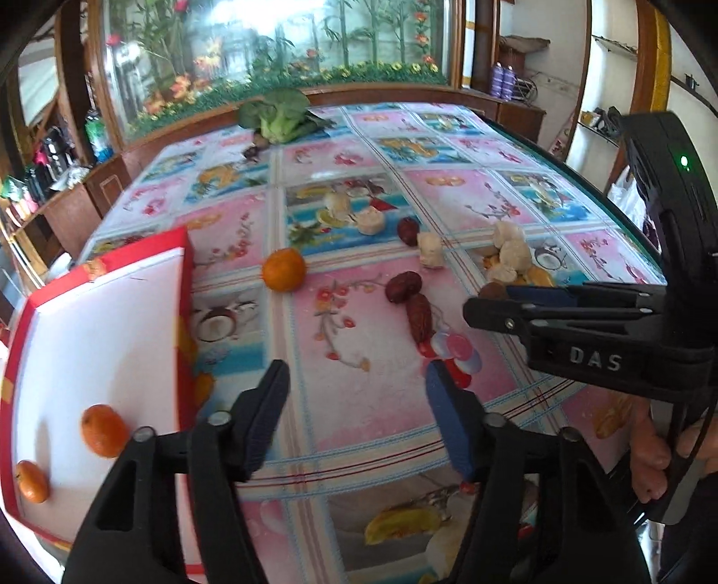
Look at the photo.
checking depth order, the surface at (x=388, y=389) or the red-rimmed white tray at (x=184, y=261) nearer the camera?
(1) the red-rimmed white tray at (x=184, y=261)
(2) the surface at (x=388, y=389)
(2) the surface at (x=388, y=389)
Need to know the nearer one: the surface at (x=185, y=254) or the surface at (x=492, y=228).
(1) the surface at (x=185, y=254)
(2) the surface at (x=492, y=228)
(1) the surface at (x=185, y=254)
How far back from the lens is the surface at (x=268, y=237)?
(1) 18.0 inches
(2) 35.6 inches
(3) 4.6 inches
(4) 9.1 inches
(4) 9.1 inches
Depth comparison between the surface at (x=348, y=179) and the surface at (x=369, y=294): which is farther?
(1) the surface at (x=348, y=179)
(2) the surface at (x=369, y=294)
(1) the surface at (x=348, y=179)
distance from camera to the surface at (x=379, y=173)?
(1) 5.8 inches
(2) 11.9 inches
(2) 11.9 inches
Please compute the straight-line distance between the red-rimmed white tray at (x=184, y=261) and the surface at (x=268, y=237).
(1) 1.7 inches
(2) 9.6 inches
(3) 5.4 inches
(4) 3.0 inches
(4) 3.0 inches
